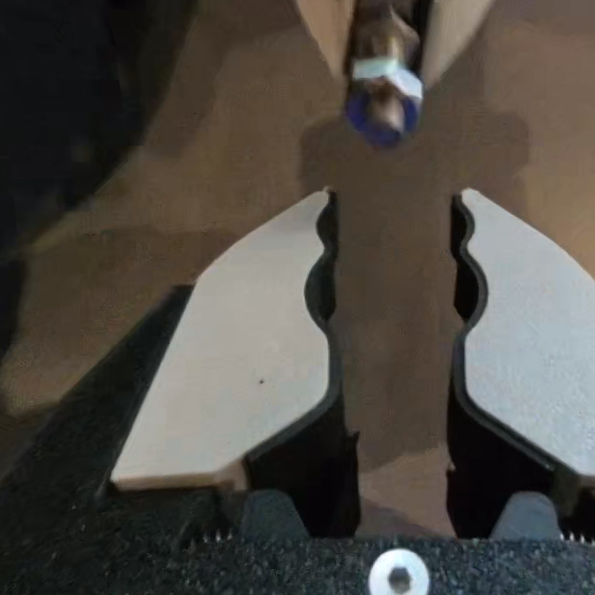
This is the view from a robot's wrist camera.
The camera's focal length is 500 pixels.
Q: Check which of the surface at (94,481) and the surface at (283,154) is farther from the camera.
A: the surface at (283,154)
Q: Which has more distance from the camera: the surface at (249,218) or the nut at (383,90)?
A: the surface at (249,218)
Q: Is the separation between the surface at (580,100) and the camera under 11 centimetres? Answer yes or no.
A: no
